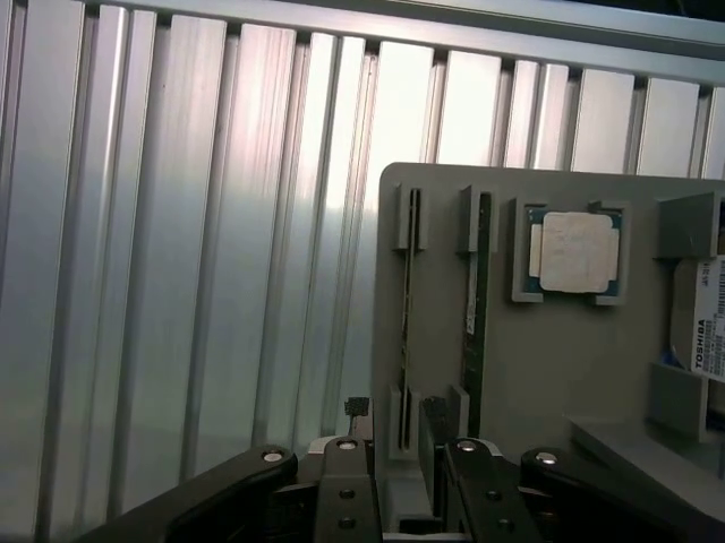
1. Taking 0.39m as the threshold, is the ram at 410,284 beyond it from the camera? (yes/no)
No
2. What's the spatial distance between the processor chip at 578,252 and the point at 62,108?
0.302m
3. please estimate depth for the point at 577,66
0.262m
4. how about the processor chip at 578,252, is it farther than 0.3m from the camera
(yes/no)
No
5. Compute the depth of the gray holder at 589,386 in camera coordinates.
0.255m
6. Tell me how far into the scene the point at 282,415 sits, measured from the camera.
0.259m
